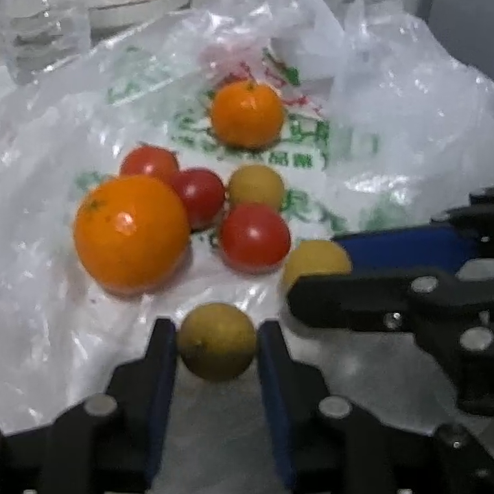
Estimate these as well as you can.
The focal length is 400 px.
In the camera view, does sliding the orange at (131, 231) away from the yellow-brown round fruit at (218, 334) mean moving it right or left? Left
Camera's view: is leftward or rightward the way to push the orange at (131, 231) so it ends up touching the yellow-brown round fruit at (218, 334)? Rightward
If the image is revealed gradually from the bottom up, which of the small yellow fruit at (315, 255) or the yellow-brown round fruit at (218, 334) appears first? The yellow-brown round fruit
